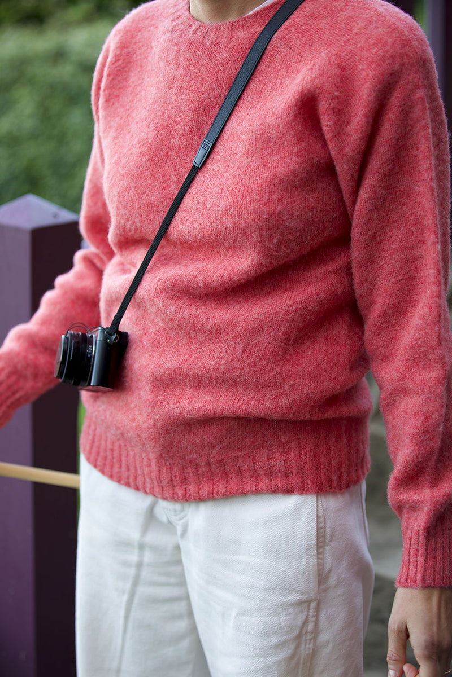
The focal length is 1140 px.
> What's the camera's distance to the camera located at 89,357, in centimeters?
Around 137.2 centimeters.
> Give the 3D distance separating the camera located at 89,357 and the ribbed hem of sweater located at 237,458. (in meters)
The distance is about 0.225 meters.
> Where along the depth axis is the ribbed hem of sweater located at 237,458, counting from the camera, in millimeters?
The ribbed hem of sweater located at 237,458 sits about 1292 millimeters away.
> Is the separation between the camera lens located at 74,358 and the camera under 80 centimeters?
No.
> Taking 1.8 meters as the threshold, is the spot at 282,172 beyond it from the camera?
No.
